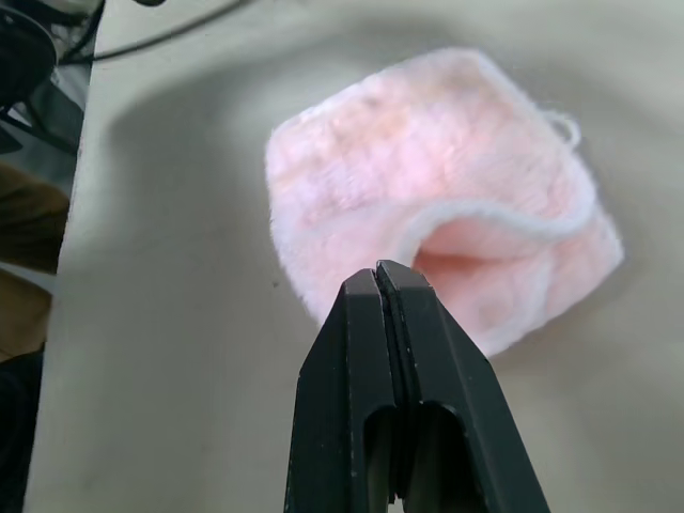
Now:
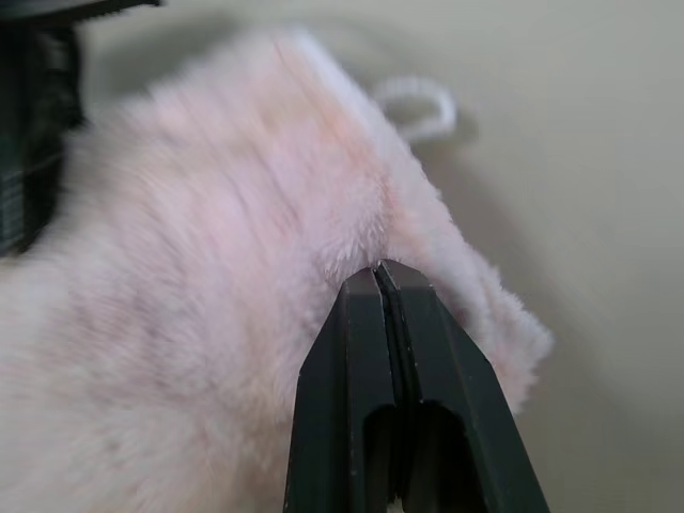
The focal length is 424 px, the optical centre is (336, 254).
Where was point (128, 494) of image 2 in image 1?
hidden
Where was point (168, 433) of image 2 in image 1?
hidden
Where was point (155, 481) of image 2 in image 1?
hidden
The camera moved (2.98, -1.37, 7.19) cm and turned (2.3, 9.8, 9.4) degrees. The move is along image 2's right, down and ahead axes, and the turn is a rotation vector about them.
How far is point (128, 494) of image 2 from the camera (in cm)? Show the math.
In image 1: hidden, so can't triangulate
Depth ~ 7.4 cm
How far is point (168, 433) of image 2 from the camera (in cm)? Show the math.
In image 1: hidden, so can't triangulate
Depth ~ 7.8 cm
